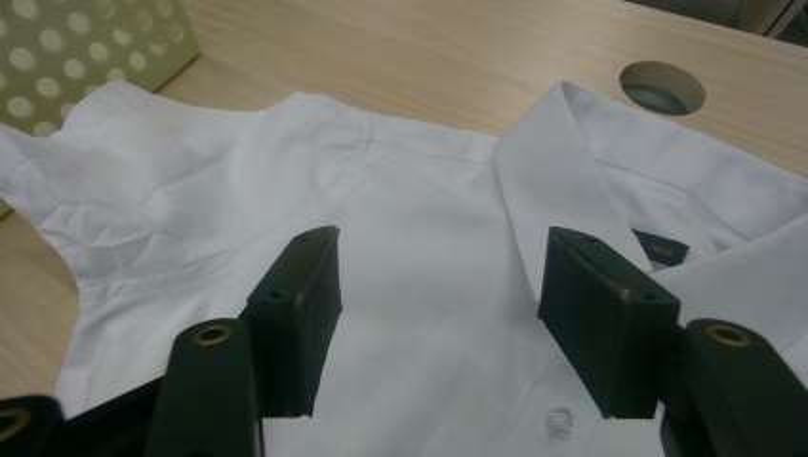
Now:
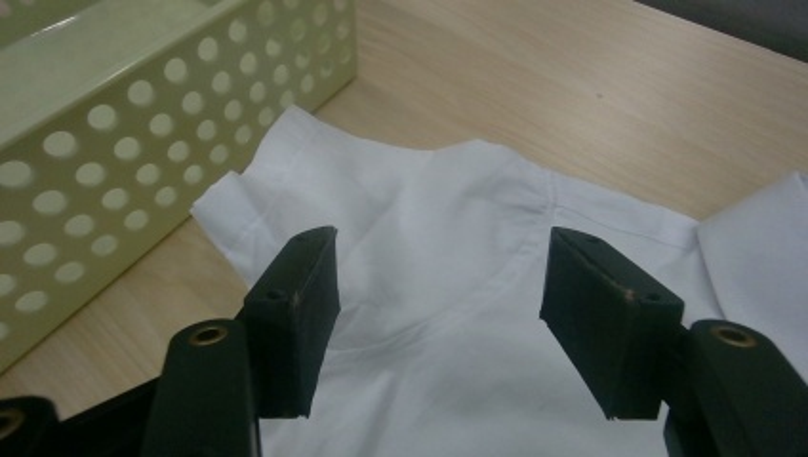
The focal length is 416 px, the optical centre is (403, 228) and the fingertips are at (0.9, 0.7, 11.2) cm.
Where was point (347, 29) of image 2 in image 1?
[171, 6]
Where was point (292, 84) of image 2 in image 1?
[117, 62]
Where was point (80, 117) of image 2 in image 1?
out of view
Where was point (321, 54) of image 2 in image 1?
[144, 30]
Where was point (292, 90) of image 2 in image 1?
[120, 68]
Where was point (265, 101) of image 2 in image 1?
[87, 79]
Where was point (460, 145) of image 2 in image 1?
[284, 100]
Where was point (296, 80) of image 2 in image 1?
[121, 58]
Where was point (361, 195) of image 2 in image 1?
[178, 150]
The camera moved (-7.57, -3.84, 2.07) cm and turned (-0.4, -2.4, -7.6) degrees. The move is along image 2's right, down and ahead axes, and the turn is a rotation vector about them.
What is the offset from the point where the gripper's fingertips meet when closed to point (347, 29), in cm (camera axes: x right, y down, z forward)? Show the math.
Match in image 1: (171, 6)
Lens distortion: small
With the camera's turn undone = (171, 6) rotated by (0.4, 2.4, 7.6) degrees = (223, -20)
Disparity in x = 223 - 347 = -124 px
Pixels from centre = 223 - 403 = -180 px
Depth = (focal length * move right - pixels from centre * move ahead) / disparity = (416 * (-7.57) - (-180) * 2.07) / (-124) = (-3149.12 - (-372.6)) / (-124) = -2776.52 / (-124) = 22.4 cm
Right of the camera = (x - centre x) * depth / focal length = (347 - 403) * 22.4 / 416 = -3.0 cm
Down from the camera = (y - centre y) * depth / focal length = (29 - 228) * 22.4 / 416 = -10.7 cm
Offset = (right, down, depth) - fingertips = (-3.0, -10.7, 22.4) - (0.9, 0.7, 11.2) = (-3.9, -11.4, 11.2) cm
Between the fingers? no
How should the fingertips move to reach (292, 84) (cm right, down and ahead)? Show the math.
Match in image 1: (117, 62)
Lens distortion: small
With the camera's turn undone = (117, 62) rotated by (0.4, 2.4, 7.6) degrees = (165, 29)
Disparity in x = 165 - 292 = -127 px
Pixels from centre = 165 - 403 = -238 px
Depth = (focal length * move right - pixels from centre * move ahead) / disparity = (416 * (-7.57) - (-238) * 2.07) / (-127) = (-3149.12 - (-492.66)) / (-127) = -2656.46 / (-127) = 20.9 cm
Right of the camera = (x - centre x) * depth / focal length = (292 - 403) * 20.9 / 416 = -5.6 cm
Down from the camera = (y - centre y) * depth / focal length = (84 - 228) * 20.9 / 416 = -7.2 cm
Offset = (right, down, depth) - fingertips = (-5.6, -7.2, 20.9) - (0.9, 0.7, 11.2) = (-6.5, -7.9, 9.7) cm
Between the fingers? no
